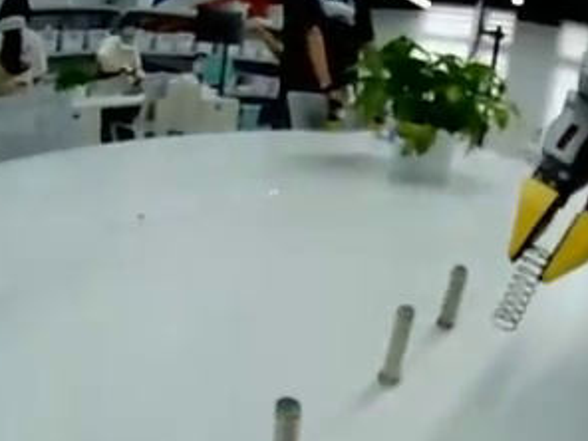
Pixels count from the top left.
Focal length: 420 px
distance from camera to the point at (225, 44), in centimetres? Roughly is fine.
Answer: approximately 371 centimetres
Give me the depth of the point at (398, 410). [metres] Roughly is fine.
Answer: approximately 0.24 metres
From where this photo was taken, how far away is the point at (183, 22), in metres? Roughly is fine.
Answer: approximately 4.53 metres
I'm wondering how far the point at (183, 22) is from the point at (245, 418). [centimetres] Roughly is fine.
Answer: approximately 514 centimetres
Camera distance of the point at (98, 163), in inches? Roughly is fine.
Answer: approximately 33 inches
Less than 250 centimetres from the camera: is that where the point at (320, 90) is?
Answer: yes
